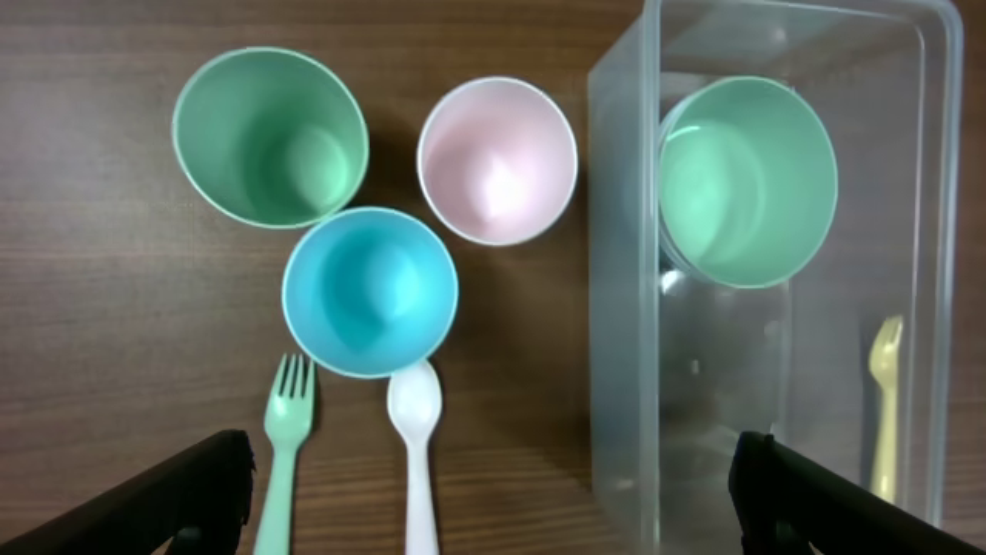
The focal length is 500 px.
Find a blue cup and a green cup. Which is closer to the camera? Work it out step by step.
Blue cup: pixel (372, 279), depth ≈ 30.0 cm
Green cup: pixel (747, 193), depth ≈ 33.2 cm
Compare the depths: 30.0 < 33.2
Closer: blue cup
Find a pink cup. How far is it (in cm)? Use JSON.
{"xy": [498, 154], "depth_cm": 30.9}
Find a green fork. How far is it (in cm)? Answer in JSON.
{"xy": [296, 383], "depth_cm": 29.4}
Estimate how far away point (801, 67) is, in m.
0.336
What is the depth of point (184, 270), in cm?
28.1
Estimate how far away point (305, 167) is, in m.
0.289
